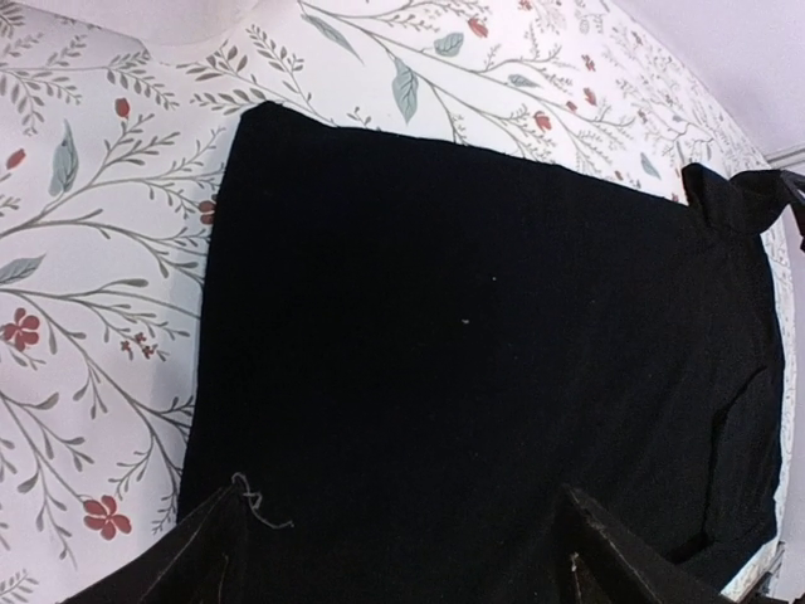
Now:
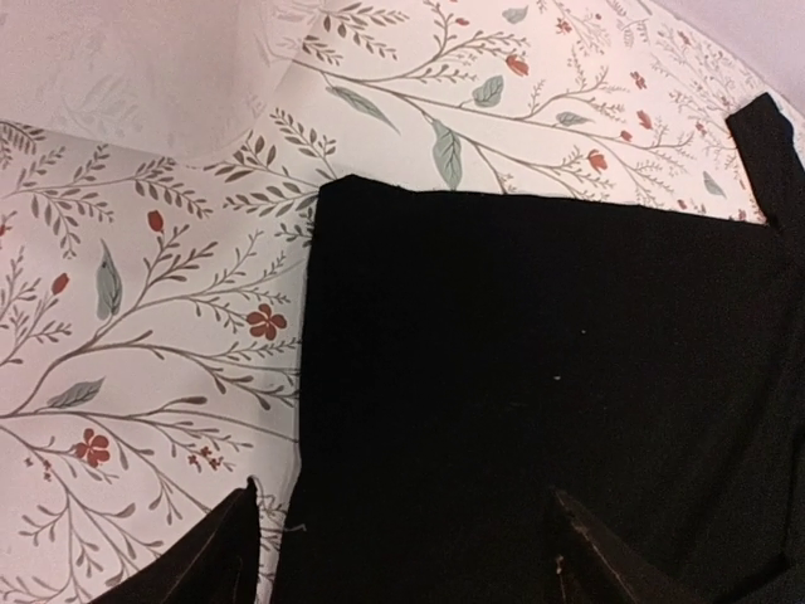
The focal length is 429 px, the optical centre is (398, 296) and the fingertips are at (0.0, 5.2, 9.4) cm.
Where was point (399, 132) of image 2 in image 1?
[363, 63]
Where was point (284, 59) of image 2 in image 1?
out of view
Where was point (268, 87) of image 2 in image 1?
[247, 5]
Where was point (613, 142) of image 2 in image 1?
[558, 109]
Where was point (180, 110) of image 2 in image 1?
[165, 6]
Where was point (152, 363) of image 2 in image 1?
[97, 241]
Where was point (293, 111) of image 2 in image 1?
[268, 29]
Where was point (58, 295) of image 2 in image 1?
[12, 169]
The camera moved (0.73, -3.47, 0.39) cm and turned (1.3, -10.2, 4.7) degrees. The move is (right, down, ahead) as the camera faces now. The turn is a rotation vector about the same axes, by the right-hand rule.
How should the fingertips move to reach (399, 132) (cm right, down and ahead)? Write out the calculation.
Same point in image 1: (363, 63)
Lens distortion: too large to triangulate
Depth ≈ 19.3 cm
Right of the camera ≈ 0.1 cm
Down from the camera ≈ -7.7 cm
From the fingertips = (right, down, depth) − fingertips = (0.1, -7.7, 19.3) − (0.0, 5.2, 9.4) = (0.1, -12.9, 9.9) cm
If I closed now, would that point be between the fingertips? no
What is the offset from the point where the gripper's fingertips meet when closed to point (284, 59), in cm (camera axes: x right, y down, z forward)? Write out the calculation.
Same point in image 1: out of view, so can't triangulate
Depth ≈ 17.8 cm
Right of the camera ≈ -5.4 cm
Down from the camera ≈ -11.2 cm
From the fingertips = (right, down, depth) − fingertips = (-5.4, -11.2, 17.8) − (0.0, 5.2, 9.4) = (-5.4, -16.4, 8.4) cm
If I closed now, would that point be between the fingertips? no
